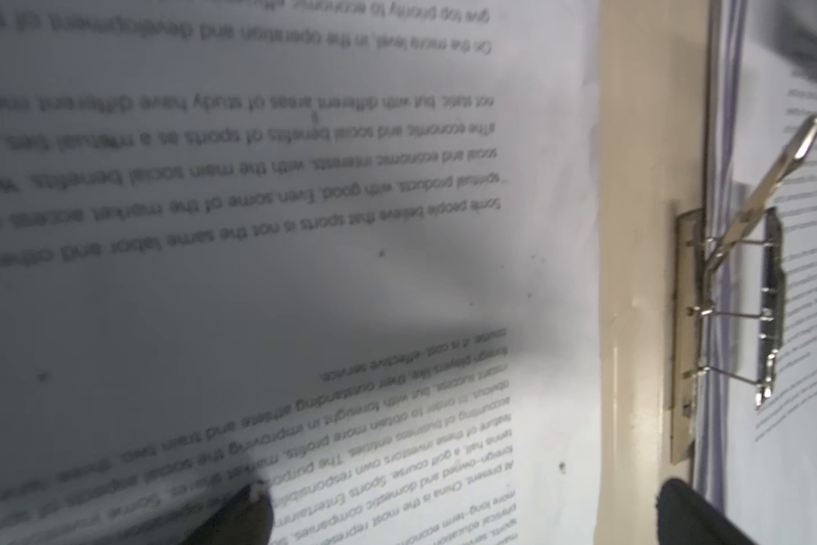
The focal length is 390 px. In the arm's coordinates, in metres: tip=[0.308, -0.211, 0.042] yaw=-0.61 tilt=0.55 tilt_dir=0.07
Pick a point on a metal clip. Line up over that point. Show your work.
Metal clip: pixel (773, 267)
Where the gripper would land: (425, 455)
Gap right in the image ≈ 0.161 m
Gap up in the image ≈ 0.045 m
Image right, in the arm's axes = (cos(yaw), sin(yaw)) = (cos(-0.61), sin(-0.61)) = (0.820, -0.573)
Image up, in the arm's axes = (-sin(yaw), cos(yaw)) = (0.573, 0.820)
Move = gap right * image right + gap up * image up = 0.161 * (0.820, -0.573) + 0.045 * (0.573, 0.820) = (0.158, -0.055) m
Target = tip + move = (0.308, -0.211) + (0.158, -0.055) = (0.466, -0.266) m
Length of the move = sqrt(0.158^2 + (-0.055)^2) = 0.167 m
Lined up already (within 0.02 m)? 0.167 >= 0.02, so no
